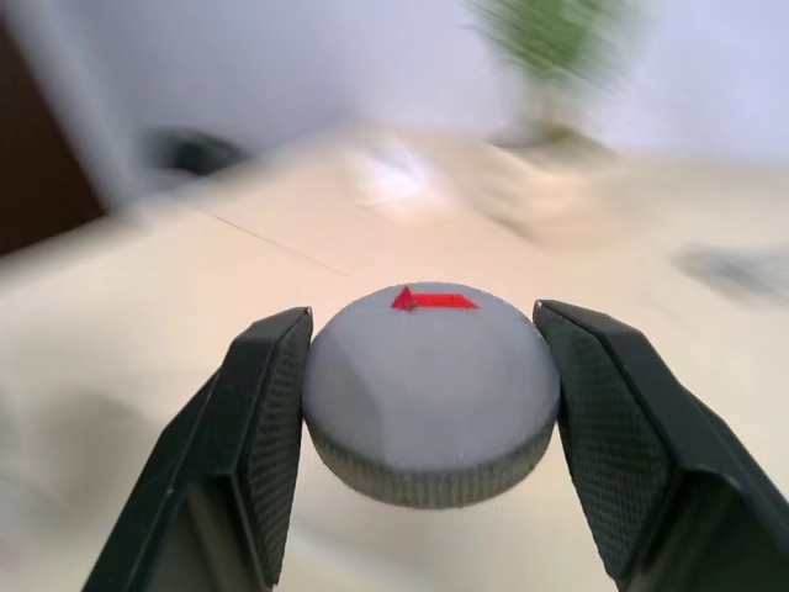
width of the lid: 44mm
depth reading for the lid: 80mm
